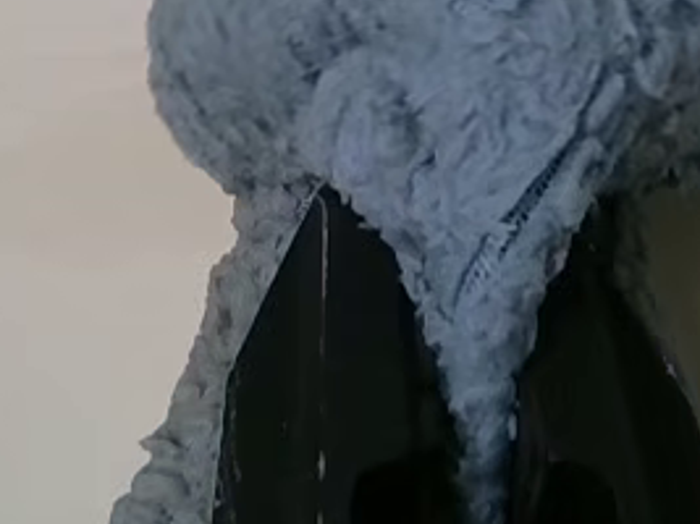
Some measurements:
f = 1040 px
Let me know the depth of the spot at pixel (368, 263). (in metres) 0.093 metres
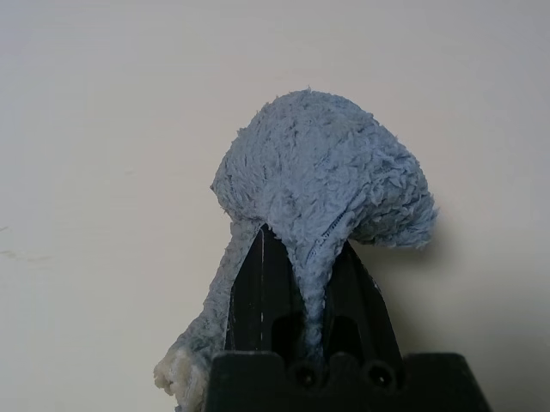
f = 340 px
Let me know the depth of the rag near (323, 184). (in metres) 0.092 metres
